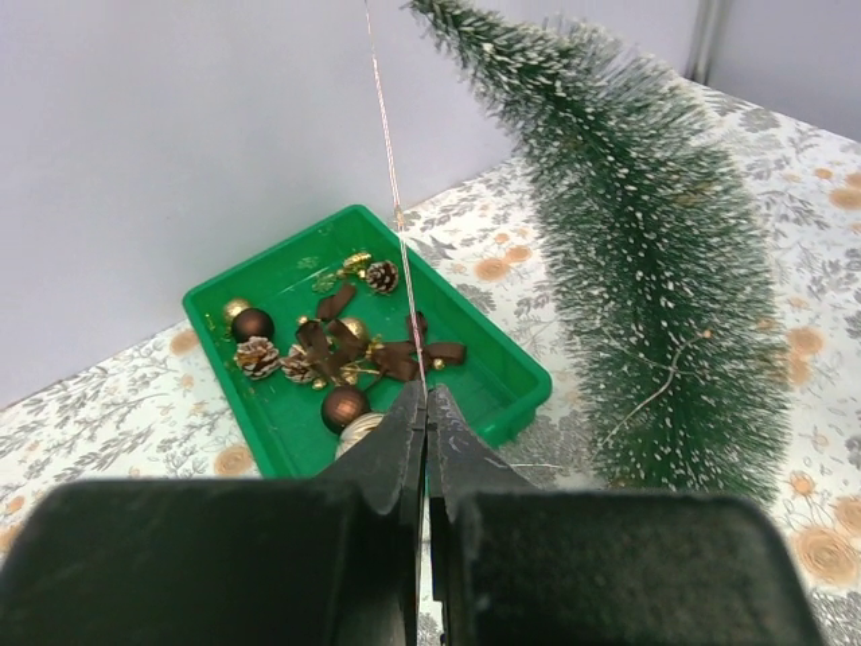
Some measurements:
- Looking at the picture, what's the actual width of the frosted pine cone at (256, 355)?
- 4.0 cm
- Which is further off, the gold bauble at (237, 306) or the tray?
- the gold bauble
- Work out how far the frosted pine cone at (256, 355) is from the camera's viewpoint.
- 55.5 cm
